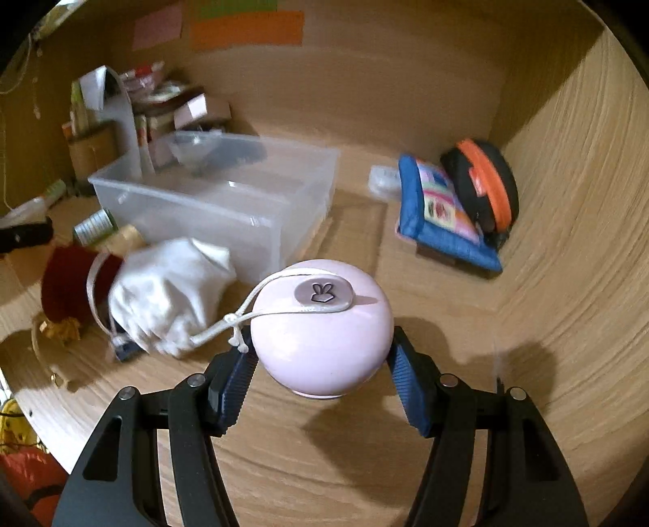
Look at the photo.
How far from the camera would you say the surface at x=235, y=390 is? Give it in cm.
7.8 cm
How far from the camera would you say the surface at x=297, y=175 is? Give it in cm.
28.9 cm
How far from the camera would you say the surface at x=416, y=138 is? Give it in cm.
33.0 cm
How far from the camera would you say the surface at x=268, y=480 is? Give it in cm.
10.6 cm
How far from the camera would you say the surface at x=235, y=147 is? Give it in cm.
28.2 cm
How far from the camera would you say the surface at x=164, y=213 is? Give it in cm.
17.6 cm
